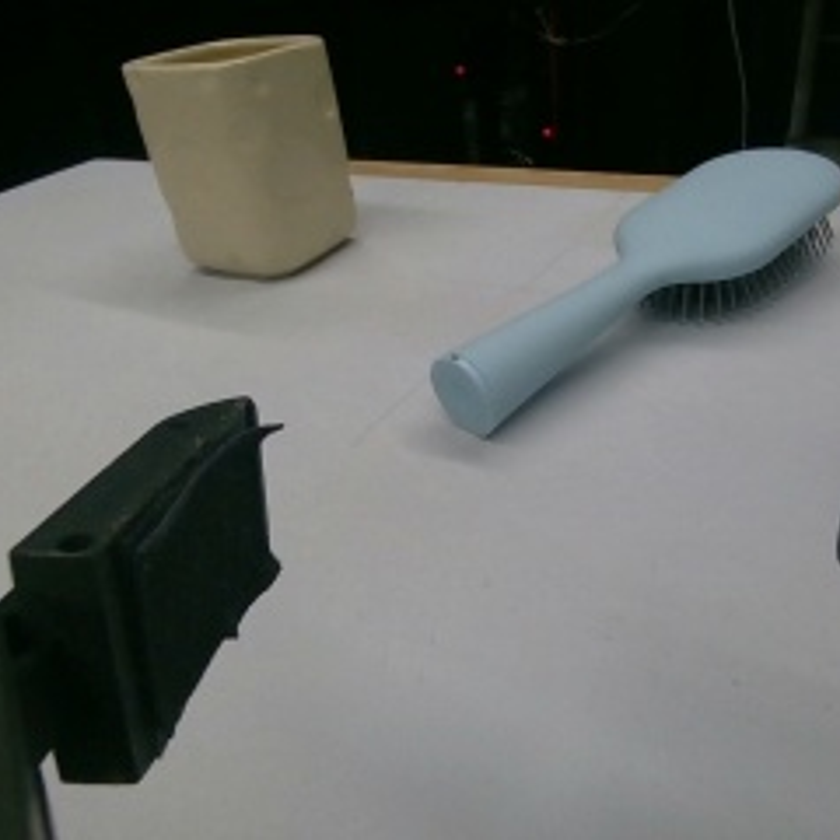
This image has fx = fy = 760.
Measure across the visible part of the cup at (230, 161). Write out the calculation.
True size ≈ 9.5 cm
Opposite edges: (158, 178), (339, 137)
Size in pixels = √((339 - 158)² + (178 - 137)²) = 186 px
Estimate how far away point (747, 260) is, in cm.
29.8
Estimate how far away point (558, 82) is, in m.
1.85
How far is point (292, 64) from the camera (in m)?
0.37
